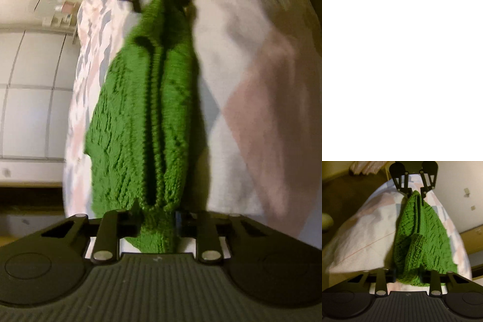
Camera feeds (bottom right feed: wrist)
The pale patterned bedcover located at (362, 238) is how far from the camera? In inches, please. 4.9
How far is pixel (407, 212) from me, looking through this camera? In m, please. 0.195
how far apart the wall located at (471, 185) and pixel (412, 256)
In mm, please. 1801
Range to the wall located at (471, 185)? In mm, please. 1054
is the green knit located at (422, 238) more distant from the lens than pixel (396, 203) nope
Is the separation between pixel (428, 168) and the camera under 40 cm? yep
